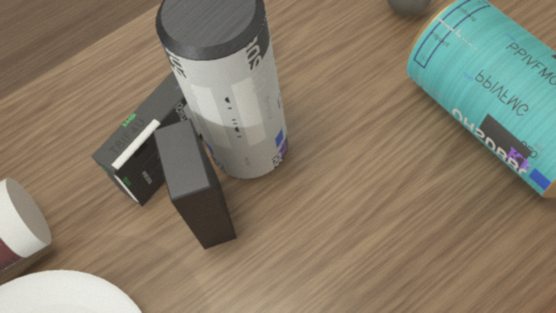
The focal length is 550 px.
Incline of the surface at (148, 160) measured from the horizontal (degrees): 90
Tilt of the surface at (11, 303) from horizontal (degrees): 33
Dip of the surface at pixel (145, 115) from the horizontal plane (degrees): 0
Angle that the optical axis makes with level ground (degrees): 62
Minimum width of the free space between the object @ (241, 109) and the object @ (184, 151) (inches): 0.2
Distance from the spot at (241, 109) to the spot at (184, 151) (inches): 1.4
